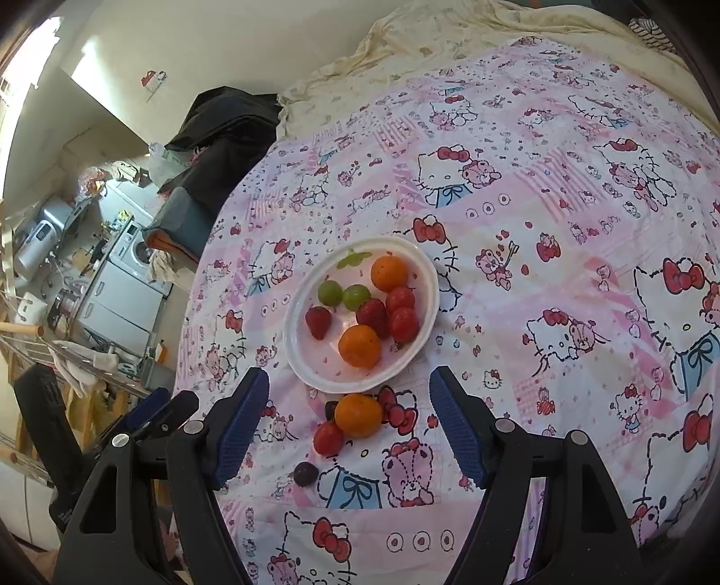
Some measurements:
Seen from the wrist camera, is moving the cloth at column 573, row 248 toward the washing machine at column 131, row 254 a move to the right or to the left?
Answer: left
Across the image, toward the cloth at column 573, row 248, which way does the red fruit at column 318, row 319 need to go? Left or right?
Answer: right
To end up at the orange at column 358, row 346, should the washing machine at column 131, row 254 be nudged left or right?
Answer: right
